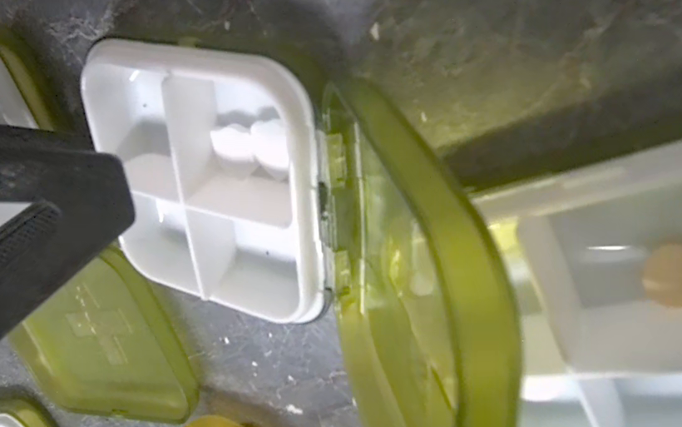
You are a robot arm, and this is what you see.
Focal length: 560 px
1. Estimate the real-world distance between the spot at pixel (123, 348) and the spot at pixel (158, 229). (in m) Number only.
0.079
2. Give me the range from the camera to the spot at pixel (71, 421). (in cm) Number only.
28.6
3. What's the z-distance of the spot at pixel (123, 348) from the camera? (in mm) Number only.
221
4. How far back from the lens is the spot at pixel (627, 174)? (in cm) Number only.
9.5
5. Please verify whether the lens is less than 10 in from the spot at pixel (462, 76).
Yes.
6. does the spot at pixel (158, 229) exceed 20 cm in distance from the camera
No.
